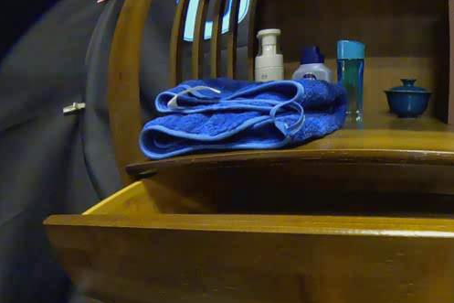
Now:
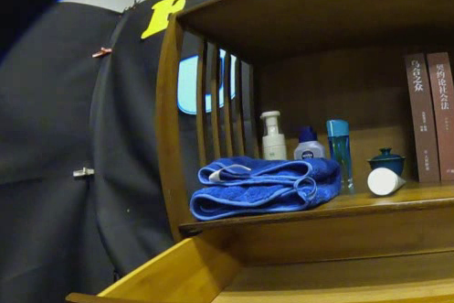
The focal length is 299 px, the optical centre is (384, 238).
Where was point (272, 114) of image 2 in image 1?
[270, 32]
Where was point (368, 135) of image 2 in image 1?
[389, 63]
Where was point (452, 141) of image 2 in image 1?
out of view
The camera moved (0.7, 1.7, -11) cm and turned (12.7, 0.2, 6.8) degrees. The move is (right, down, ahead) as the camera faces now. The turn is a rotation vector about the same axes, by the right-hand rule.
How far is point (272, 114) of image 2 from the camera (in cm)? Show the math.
Same point in image 1: (270, 32)
Lens distortion: too large to triangulate
Estimated depth ≈ 48.8 cm
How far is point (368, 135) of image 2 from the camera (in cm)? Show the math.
Same point in image 1: (389, 63)
Lens distortion: too large to triangulate
Estimated depth ≈ 63.0 cm
